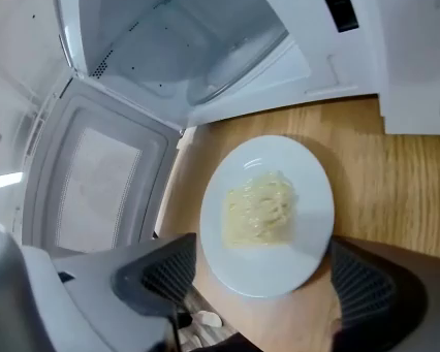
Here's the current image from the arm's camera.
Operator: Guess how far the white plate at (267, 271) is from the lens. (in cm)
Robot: I'd say 11.9 centimeters.
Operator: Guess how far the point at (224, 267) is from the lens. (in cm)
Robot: I'd say 15.8 centimeters.
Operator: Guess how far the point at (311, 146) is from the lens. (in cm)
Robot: I'd say 12.2 centimeters.
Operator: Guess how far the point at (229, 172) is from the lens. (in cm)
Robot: I'd say 18.4 centimeters.
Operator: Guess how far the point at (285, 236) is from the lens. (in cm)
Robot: I'd say 11.8 centimeters.
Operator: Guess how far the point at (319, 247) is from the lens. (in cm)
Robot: I'd say 9.1 centimeters.
